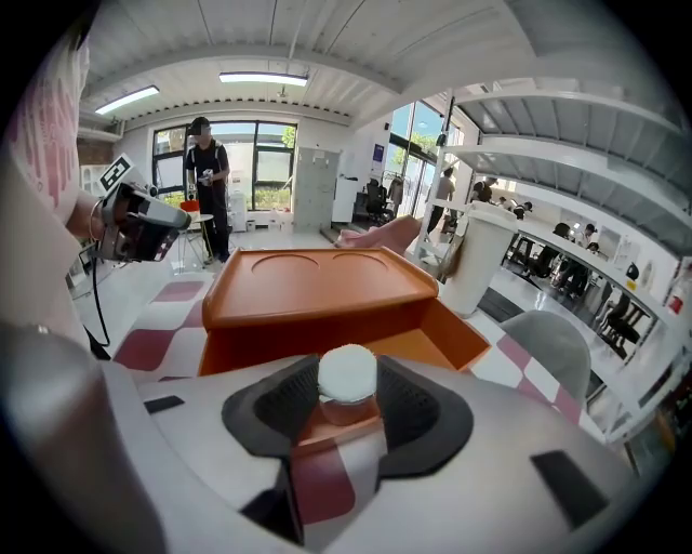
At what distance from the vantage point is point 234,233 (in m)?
3.152

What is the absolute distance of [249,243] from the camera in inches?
106.65

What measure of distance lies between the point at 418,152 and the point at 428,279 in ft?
20.794

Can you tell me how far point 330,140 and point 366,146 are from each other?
974mm

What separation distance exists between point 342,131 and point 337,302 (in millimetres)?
4715

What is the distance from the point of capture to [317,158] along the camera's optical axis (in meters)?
3.025

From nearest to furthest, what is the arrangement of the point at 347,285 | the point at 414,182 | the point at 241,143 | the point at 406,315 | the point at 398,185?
the point at 347,285 < the point at 406,315 < the point at 241,143 < the point at 398,185 < the point at 414,182

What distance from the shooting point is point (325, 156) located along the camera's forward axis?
3061 millimetres

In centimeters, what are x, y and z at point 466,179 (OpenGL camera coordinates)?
(457.6, 374.3, -493.2)

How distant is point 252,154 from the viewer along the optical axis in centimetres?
297.1

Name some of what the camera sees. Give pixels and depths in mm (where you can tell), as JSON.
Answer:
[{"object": "white tumbler", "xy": [476, 261], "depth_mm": 206}, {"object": "grey chair", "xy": [554, 345]}, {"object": "person", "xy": [207, 179]}]

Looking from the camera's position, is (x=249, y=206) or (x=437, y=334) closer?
(x=437, y=334)

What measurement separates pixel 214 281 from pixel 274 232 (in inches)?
149.16

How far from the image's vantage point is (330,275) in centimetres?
18.6

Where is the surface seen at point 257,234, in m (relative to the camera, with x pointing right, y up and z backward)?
(-1.959, 0.908, -3.233)

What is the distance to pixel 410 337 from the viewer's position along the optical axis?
204 millimetres

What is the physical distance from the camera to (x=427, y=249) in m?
1.276

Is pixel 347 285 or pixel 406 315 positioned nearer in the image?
pixel 347 285
